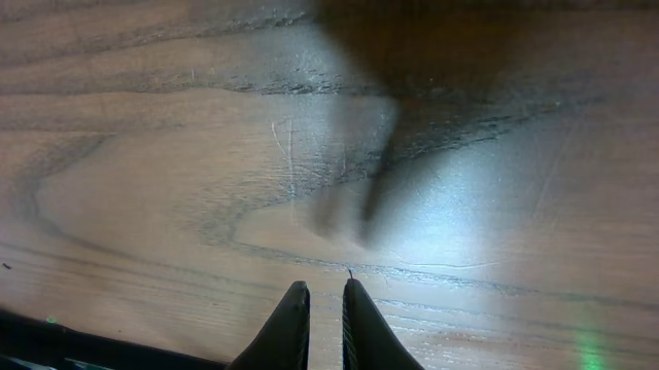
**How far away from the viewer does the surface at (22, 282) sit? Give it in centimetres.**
22.7 centimetres.

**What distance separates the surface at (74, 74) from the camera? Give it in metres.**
0.082 metres.

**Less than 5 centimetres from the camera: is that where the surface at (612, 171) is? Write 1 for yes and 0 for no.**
0

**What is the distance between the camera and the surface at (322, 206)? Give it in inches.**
3.7 inches.

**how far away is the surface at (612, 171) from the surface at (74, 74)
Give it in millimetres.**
123 millimetres.

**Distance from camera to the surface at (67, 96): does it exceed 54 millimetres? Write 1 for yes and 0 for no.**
1

